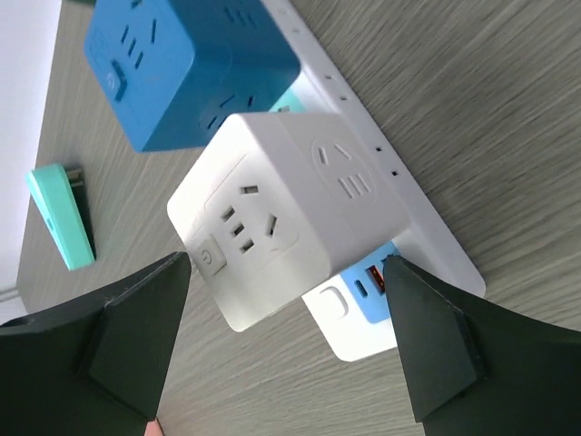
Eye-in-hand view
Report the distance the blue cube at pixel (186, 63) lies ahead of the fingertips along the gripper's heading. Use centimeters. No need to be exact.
3
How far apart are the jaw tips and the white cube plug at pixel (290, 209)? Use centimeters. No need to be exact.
5
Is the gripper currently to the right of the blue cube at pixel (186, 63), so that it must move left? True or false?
True.
